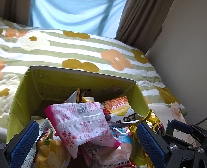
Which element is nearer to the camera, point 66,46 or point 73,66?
point 73,66

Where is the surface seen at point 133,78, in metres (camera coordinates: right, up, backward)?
(0.244, 0.044, -0.928)

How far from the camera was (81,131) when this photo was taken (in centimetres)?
15.3

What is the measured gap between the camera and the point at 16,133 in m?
0.14

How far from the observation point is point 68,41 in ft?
3.04

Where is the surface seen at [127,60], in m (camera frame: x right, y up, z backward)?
(0.232, 0.226, -1.076)

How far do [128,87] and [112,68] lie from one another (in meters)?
0.56

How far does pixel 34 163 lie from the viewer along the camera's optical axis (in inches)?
4.19

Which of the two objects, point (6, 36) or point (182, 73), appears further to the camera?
point (182, 73)

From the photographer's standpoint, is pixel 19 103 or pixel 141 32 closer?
pixel 19 103

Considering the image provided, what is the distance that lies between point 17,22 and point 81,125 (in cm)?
144.3

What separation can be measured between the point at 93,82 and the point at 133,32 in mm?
1287

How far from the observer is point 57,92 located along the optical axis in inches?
11.97

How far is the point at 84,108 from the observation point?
0.19 m

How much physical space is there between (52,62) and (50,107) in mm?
604

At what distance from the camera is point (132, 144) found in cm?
18.5

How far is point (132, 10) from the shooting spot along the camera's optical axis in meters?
1.10

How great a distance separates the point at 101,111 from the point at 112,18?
56.83 inches

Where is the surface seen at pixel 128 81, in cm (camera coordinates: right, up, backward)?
(7.3, 0.9, -34.0)

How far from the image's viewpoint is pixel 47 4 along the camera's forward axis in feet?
3.20

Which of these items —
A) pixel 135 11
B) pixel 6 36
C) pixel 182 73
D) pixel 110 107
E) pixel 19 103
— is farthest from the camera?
pixel 135 11

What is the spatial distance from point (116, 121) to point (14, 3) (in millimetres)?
1460

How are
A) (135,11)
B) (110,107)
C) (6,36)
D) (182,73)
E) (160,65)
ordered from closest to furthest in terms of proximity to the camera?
(110,107) < (6,36) < (182,73) < (135,11) < (160,65)
